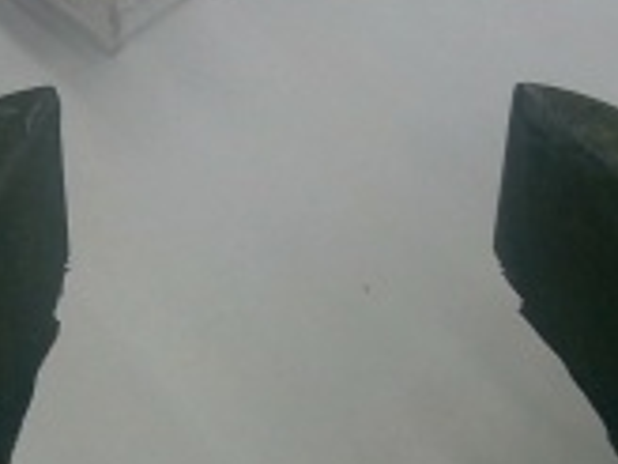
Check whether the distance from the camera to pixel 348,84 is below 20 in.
Yes.
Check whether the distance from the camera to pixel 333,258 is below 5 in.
No.
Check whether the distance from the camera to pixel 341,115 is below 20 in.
Yes.
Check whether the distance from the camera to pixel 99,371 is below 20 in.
Yes.
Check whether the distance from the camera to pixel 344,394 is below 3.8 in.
No.
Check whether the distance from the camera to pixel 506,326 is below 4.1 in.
No.
